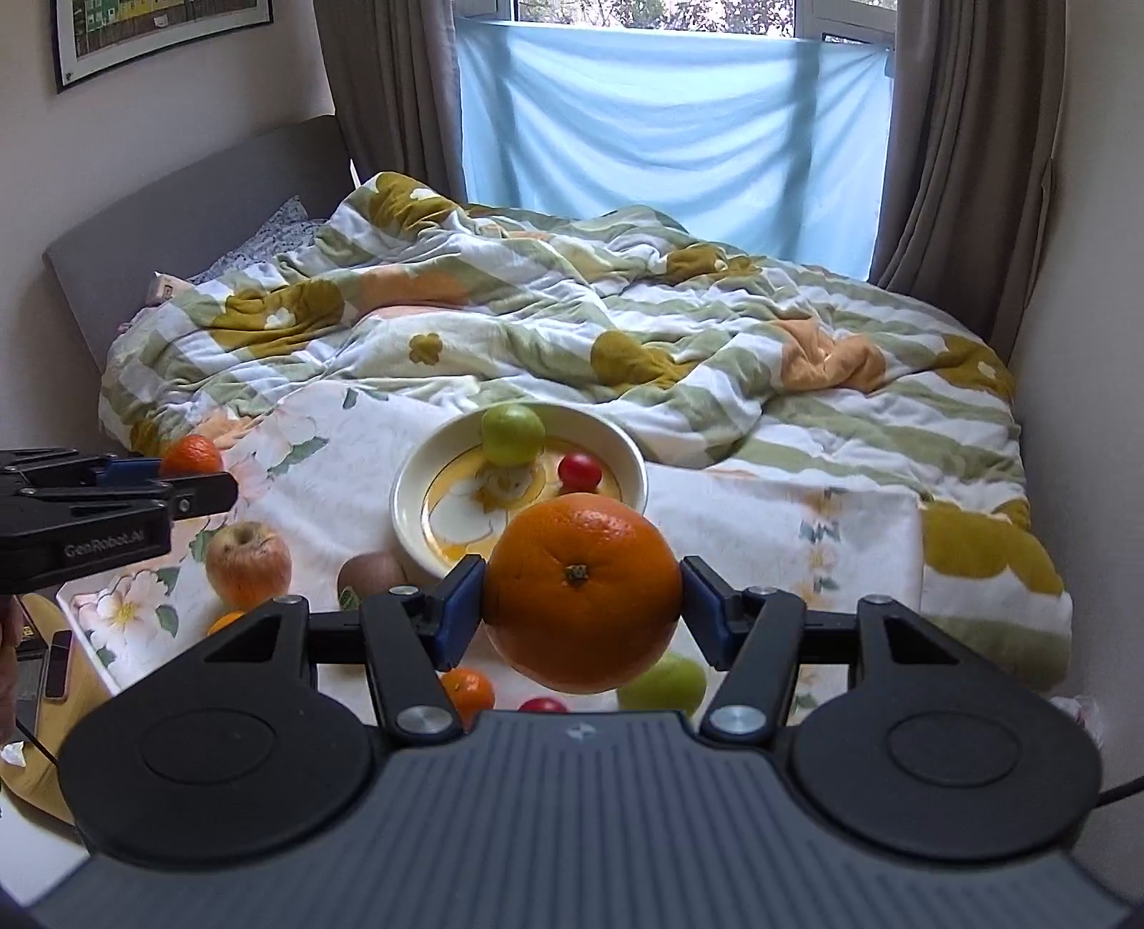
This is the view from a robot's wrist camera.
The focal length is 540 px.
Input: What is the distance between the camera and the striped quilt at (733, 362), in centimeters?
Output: 79.4 centimeters
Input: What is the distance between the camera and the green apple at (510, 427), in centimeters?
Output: 42.7 centimeters
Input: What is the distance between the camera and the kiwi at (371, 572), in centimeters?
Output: 33.4 centimeters
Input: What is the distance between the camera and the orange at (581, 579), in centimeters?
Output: 11.5 centimeters
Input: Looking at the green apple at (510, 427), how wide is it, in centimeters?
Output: 5.2 centimeters
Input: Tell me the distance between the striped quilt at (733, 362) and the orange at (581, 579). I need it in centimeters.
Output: 73.4 centimeters
